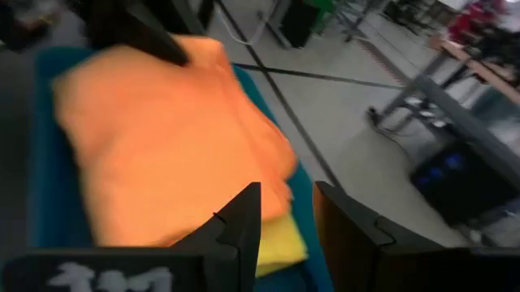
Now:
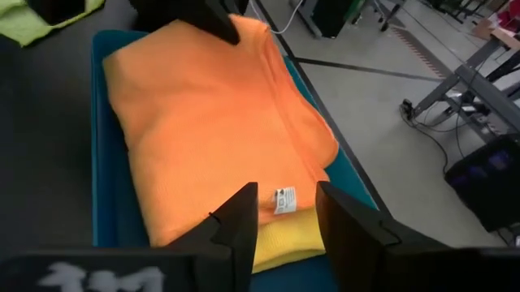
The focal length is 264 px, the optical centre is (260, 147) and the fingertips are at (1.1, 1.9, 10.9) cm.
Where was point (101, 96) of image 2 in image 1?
[47, 116]
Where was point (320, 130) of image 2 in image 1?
[279, 145]
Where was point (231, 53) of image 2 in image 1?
[183, 73]
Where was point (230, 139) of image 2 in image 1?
[190, 155]
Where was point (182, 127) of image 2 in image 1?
[139, 144]
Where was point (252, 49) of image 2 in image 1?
[204, 69]
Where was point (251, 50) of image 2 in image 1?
[203, 70]
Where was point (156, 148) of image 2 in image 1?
[111, 165]
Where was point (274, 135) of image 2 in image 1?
[235, 150]
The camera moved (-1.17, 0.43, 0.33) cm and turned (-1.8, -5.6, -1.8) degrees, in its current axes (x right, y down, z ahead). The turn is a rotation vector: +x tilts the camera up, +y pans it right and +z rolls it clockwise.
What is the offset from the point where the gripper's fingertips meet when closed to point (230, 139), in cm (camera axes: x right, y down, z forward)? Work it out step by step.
Same point in image 1: (190, 155)
Lens distortion: small
Corrected for the turn = (190, 155) rotated by (1.8, 5.6, 1.8) degrees = (217, 145)
Shift in x = 217 − 230 = -13 px
Pixels from centre = 217 − 260 = -43 px
Depth = (focal length × move right − pixels from centre × move ahead) ÷ shift = (264 × (-1.17) − (-43) × 0.33) ÷ (-13) = (-308.88 − (-14.19)) ÷ (-13) = -294.69 ÷ (-13) = 22.7 cm
Right of the camera = (x − centre x) × depth ÷ focal length = (230 − 260) × 22.7 ÷ 264 = -2.6 cm
Down from the camera = (y − centre y) × depth ÷ focal length = (139 − 147) × 22.7 ÷ 264 = -0.7 cm
Offset = (right, down, depth) − fingertips = (-2.6, -0.7, 22.7) − (1.1, 1.9, 10.9) = (-3.7, -2.6, 11.8) cm
Between the fingers? no
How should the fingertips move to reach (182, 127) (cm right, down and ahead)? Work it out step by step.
Same point in image 1: (139, 144)
Lens distortion: small
Corrected for the turn = (139, 144) rotated by (1.8, 5.6, 1.8) degrees = (169, 133)
Shift in x = 169 − 182 = -13 px
Pixels from centre = 169 − 260 = -91 px
Depth = (focal length × move right − pixels from centre × move ahead) ÷ shift = (264 × (-1.17) − (-91) × 0.33) ÷ (-13) = (-308.88 − (-30.03)) ÷ (-13) = -278.85 ÷ (-13) = 21.5 cm
Right of the camera = (x − centre x) × depth ÷ focal length = (182 − 260) × 21.5 ÷ 264 = -6.4 cm
Down from the camera = (y − centre y) × depth ÷ focal length = (127 − 147) × 21.5 ÷ 264 = -1.6 cm
Offset = (right, down, depth) − fingertips = (-6.4, -1.6, 21.5) − (1.1, 1.9, 10.9) = (-7.5, -3.5, 10.6) cm
Between the fingers? no
